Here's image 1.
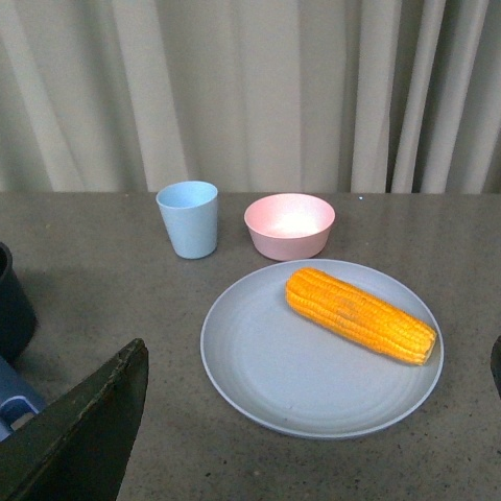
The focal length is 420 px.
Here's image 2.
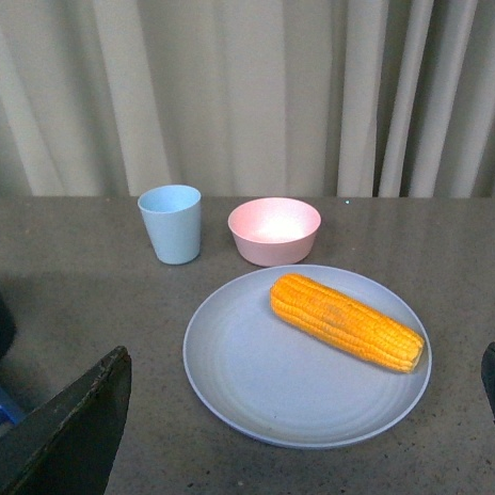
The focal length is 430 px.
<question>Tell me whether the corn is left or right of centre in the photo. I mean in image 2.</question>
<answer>Right</answer>
